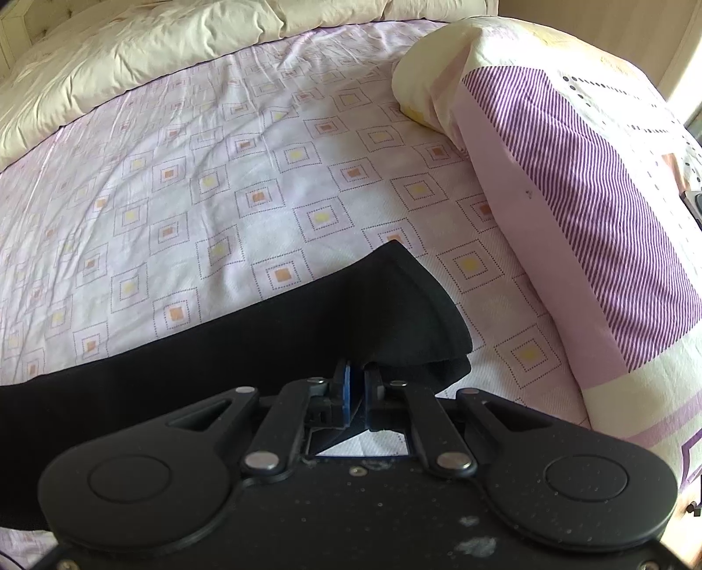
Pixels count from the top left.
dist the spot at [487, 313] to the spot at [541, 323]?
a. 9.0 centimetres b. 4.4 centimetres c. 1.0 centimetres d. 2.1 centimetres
b
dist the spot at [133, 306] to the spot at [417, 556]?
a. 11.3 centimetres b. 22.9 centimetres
b
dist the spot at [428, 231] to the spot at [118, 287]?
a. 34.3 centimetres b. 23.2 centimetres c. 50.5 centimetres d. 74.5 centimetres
b
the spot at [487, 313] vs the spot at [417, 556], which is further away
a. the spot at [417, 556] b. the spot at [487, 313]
b
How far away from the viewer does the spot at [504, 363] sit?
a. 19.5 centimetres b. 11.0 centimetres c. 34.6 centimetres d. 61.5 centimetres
a
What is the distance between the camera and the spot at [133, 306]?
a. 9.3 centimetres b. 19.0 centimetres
b
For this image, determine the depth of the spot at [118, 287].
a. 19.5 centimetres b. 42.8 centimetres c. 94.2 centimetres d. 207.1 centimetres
a
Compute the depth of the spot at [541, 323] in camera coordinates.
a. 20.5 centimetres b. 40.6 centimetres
a
